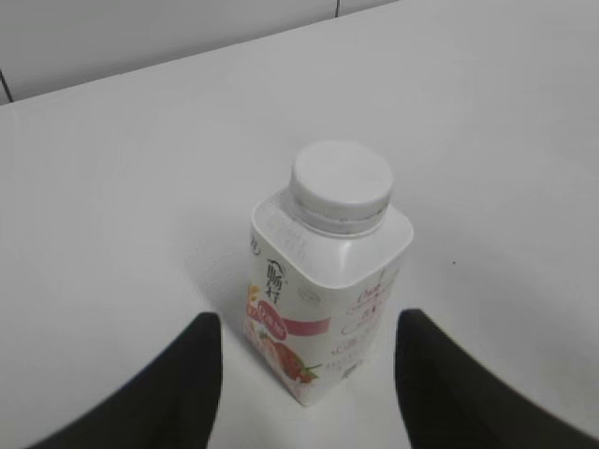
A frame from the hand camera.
Does the camera see the bottle at (323, 281) from a shorter distance than pixel (232, 242)? Return a boolean.
true
How far back from the lens is pixel (30, 164)? A rough figure will do.
approximately 365mm
Is the camera more than 100mm away from pixel (510, 344)? Return a boolean.
true
What is the distance between the camera and pixel (65, 397)? A rough figure will do.
approximately 253mm
Tell me if pixel (415, 95) is farther away than pixel (70, 137). Return a boolean.
true
